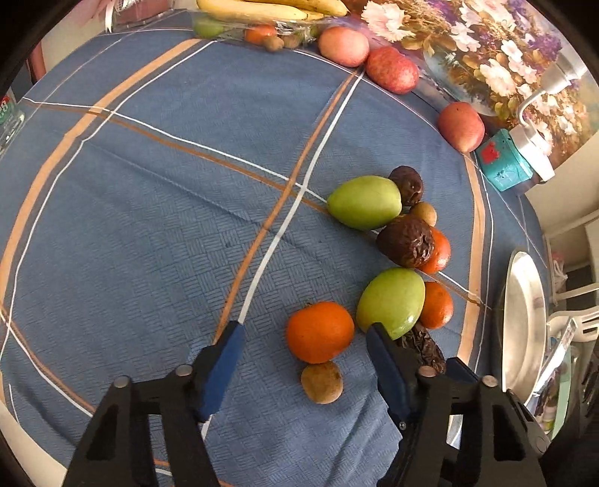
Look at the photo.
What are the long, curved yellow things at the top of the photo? Bananas.
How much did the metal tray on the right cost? Can't tell from the photo.
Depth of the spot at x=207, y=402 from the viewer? 62 mm
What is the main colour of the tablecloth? The tablecloth is mainly blue.
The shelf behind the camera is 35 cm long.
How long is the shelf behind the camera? 35 cm.
